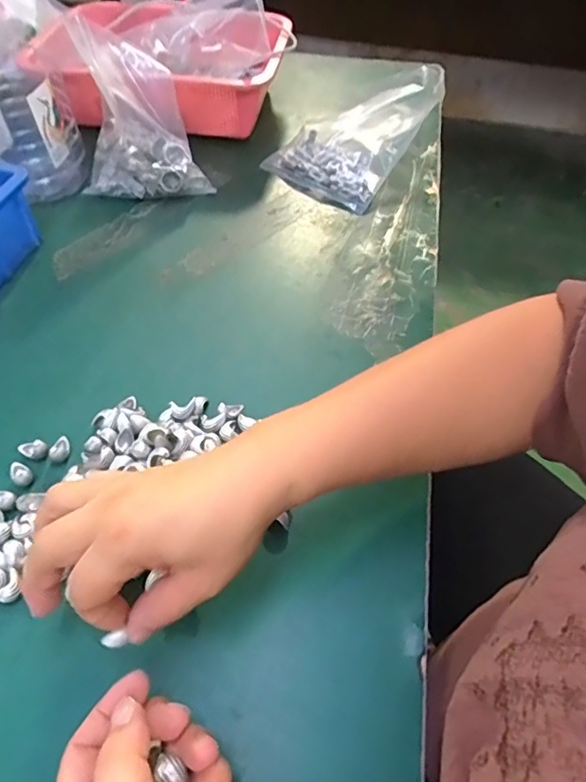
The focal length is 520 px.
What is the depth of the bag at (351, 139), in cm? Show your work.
Edges: (425, 64), (327, 204)
True span ≈ 19.5 cm
Span in pixels = √((425 - 327)² + (204 - 64)²) = 171 px
Depth = focal length · true span / span in pixels = 520 · 19.5 / 171 = 59.3 cm
